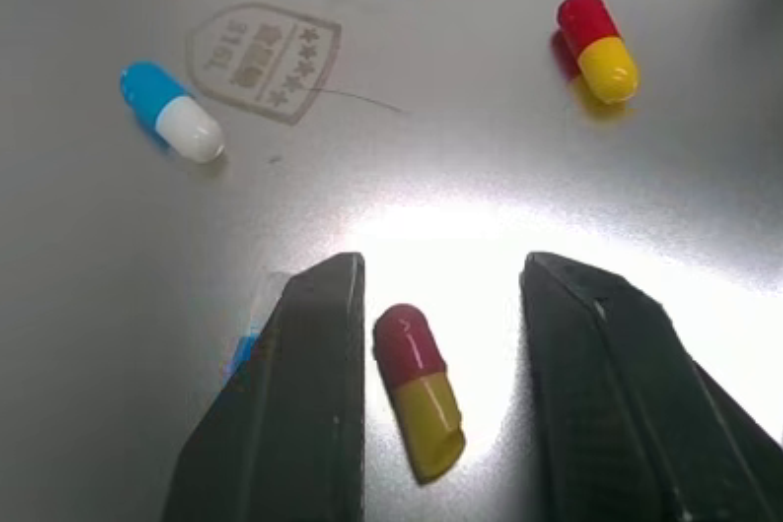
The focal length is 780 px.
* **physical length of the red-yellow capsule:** 2 cm.
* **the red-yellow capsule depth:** 9 cm.
